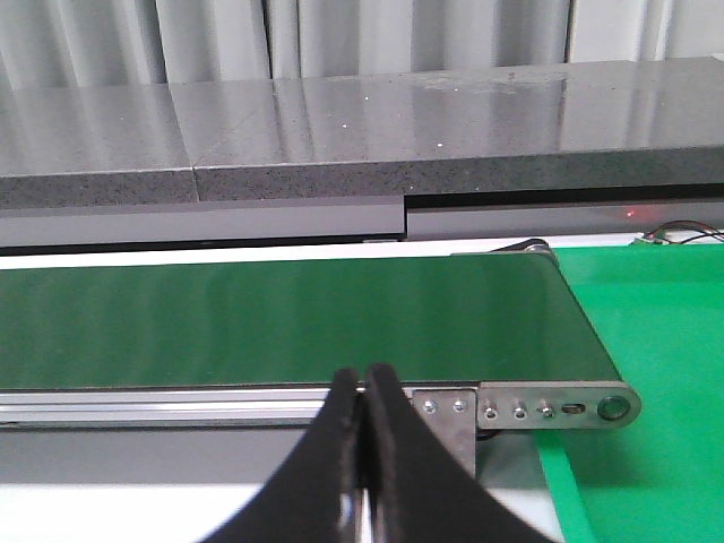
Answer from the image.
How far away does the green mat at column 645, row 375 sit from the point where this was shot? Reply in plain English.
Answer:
The camera is 39.0 centimeters from the green mat at column 645, row 375.
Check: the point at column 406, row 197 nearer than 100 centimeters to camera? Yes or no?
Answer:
Yes.
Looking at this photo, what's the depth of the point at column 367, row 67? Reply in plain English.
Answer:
About 113.4 centimeters from the camera.
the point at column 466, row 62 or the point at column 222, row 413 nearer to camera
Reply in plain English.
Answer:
The point at column 222, row 413, it seems.
